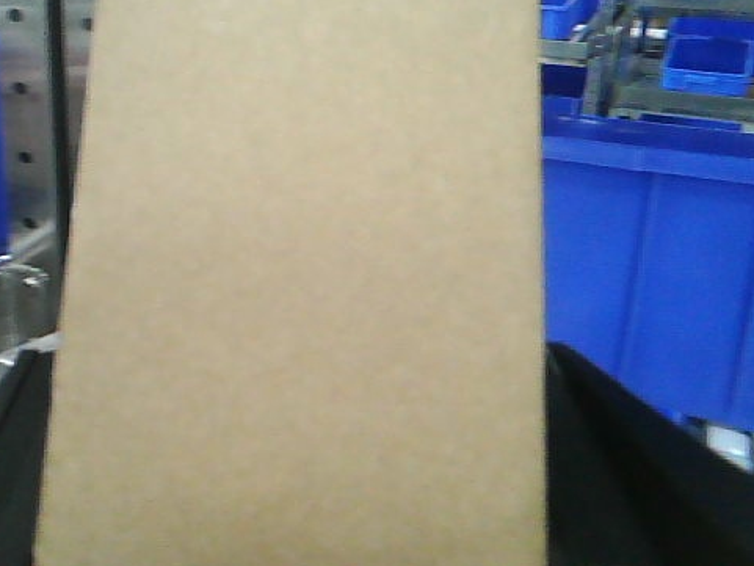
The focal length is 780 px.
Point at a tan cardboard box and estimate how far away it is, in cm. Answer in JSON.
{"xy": [306, 214], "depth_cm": 7.8}
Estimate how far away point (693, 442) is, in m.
0.080
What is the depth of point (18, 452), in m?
0.085
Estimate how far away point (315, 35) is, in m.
0.080
